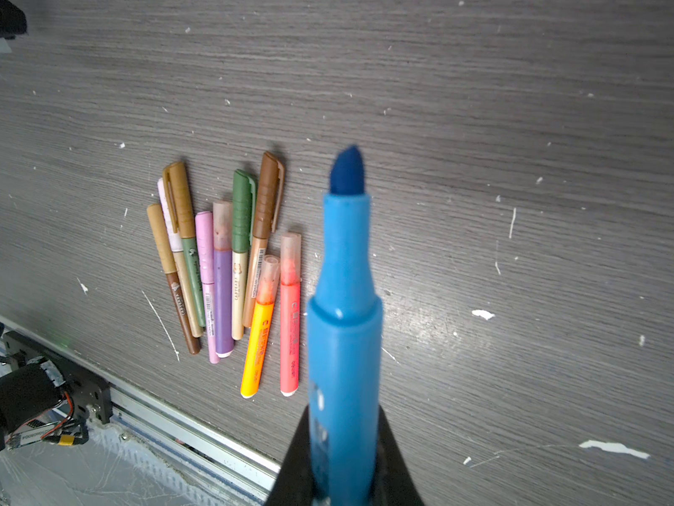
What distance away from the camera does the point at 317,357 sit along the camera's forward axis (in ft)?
0.207

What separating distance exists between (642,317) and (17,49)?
1.793 feet

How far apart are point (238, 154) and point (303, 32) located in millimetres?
91

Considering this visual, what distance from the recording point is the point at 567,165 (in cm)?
14.5

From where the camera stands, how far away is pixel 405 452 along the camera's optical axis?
0.754ft

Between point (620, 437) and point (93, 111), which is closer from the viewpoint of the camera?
point (620, 437)

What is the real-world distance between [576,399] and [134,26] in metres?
0.403

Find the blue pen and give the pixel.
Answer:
[346, 306]

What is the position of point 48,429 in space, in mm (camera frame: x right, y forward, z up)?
(-369, 373, -211)

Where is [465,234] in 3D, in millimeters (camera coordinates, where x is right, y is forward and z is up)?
(79, 172, 10)

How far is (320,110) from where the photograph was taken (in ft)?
0.619

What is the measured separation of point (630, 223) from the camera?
14.0 cm

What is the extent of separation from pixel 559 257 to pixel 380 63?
0.485ft

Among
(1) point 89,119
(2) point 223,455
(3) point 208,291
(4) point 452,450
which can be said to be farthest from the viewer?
(2) point 223,455

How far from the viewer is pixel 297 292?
22.2 cm

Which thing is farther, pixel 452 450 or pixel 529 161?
pixel 452 450

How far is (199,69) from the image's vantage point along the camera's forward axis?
0.216 meters

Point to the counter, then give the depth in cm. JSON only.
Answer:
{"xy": [569, 131], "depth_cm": 14.1}

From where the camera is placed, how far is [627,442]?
0.165m
